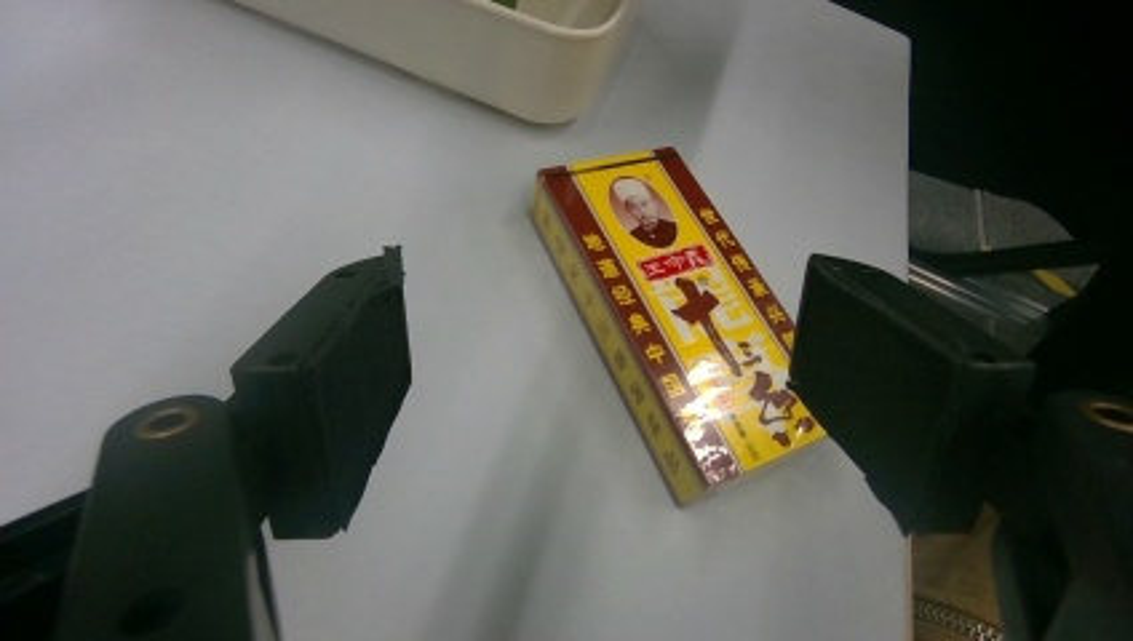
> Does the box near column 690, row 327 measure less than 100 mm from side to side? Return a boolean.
True
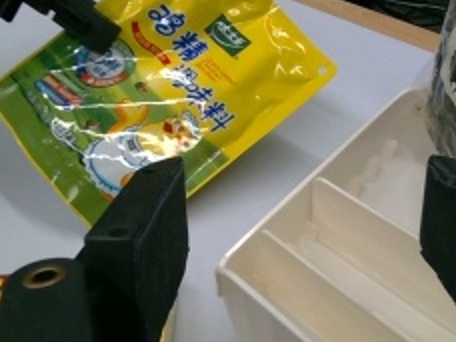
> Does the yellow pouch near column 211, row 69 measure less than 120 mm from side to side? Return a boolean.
False
